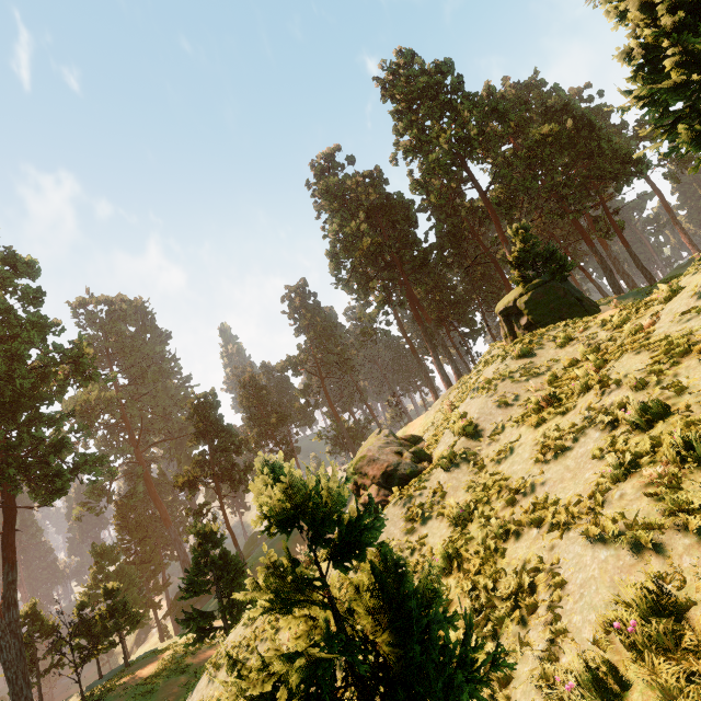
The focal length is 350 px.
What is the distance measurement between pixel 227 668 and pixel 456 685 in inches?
46.0

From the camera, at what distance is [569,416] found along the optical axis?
8484 mm

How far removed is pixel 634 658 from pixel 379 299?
38463 mm

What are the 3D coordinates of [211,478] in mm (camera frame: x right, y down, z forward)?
(-15627, 14392, 39531)

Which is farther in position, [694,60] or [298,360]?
[298,360]

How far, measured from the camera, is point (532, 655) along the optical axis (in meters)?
4.78

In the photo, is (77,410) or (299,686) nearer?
(299,686)

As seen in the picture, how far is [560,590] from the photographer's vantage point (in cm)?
507

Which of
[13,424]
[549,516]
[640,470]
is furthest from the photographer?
[13,424]

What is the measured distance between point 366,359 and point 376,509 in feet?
222

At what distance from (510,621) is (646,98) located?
17886 millimetres

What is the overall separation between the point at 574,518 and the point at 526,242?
16.9 m

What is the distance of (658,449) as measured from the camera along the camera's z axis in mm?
5301

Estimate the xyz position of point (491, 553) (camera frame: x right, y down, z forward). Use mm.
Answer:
(2813, 4060, 7004)

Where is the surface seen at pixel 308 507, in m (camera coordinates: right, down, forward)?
(-0.25, 0.94, 2.10)

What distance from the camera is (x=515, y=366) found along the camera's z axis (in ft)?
42.5

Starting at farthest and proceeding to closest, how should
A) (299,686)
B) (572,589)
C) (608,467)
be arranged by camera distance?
(608,467)
(572,589)
(299,686)

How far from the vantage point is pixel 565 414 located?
8.66 metres

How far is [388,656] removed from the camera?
2.11 meters

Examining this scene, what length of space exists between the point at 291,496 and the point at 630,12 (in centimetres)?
1850

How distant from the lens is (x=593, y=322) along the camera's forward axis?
12.3 metres

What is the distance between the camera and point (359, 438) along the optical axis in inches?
2704

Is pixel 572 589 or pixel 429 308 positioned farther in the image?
pixel 429 308
